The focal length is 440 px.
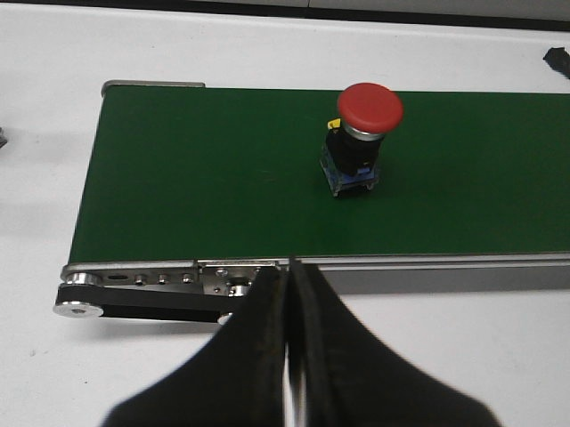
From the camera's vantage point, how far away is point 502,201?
321 millimetres

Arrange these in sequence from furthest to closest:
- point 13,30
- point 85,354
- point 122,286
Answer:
point 13,30
point 85,354
point 122,286

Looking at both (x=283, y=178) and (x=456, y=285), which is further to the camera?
(x=456, y=285)

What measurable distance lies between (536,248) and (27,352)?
0.36 meters

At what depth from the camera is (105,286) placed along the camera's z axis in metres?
0.28

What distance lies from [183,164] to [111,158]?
0.165 feet

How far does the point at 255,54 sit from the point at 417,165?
239 mm

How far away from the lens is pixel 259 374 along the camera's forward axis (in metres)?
0.07

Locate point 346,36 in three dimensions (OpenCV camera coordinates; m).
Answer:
(0.070, -0.183, 0.511)

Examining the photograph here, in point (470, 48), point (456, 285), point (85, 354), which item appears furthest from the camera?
point (470, 48)

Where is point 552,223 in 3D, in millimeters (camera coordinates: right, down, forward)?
(190, 21, 314)

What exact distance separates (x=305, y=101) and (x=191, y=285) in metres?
0.17

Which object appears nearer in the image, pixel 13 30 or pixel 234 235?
pixel 234 235

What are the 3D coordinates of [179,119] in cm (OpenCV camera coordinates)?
(-8.2, -5.7, 33.6)

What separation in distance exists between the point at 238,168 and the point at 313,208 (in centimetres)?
6.3

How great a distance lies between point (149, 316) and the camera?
28.4 cm

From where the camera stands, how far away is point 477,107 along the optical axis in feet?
1.22

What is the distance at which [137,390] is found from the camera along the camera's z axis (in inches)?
11.57

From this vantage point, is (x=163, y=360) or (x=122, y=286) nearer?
(x=122, y=286)

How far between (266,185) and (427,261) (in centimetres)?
12.2

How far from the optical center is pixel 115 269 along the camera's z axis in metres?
0.27

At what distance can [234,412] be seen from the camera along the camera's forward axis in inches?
2.30

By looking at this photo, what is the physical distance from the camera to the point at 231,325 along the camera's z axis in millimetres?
85
